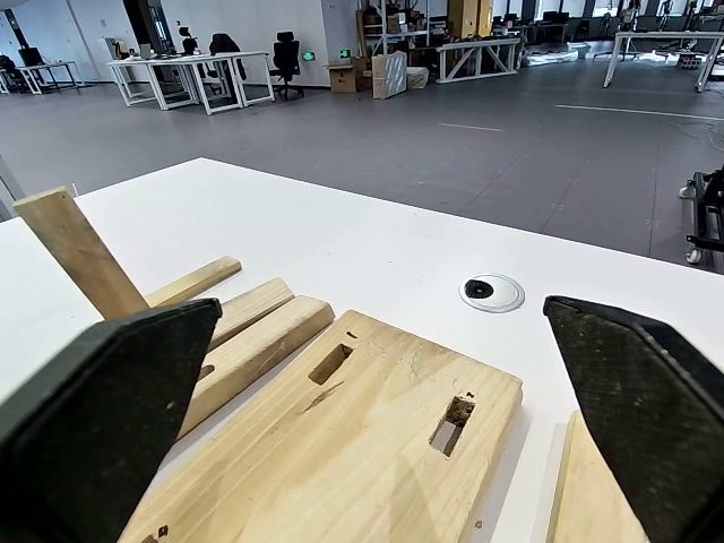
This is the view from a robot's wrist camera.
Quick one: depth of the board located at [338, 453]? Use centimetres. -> 18.2 cm.
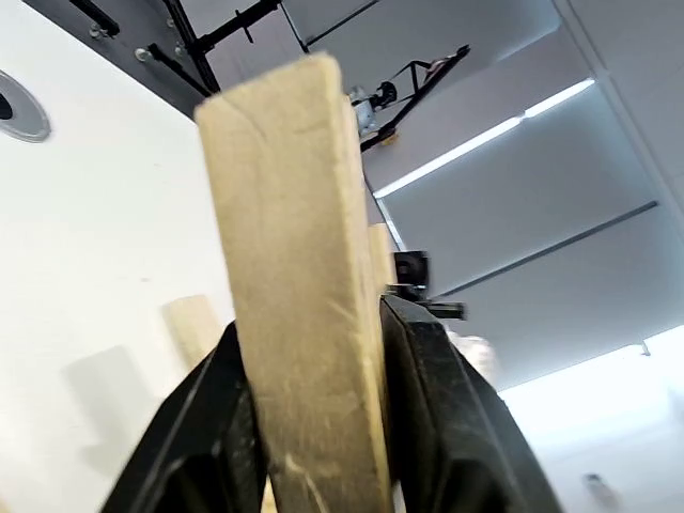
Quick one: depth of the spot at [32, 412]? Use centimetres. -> 16.9 cm.
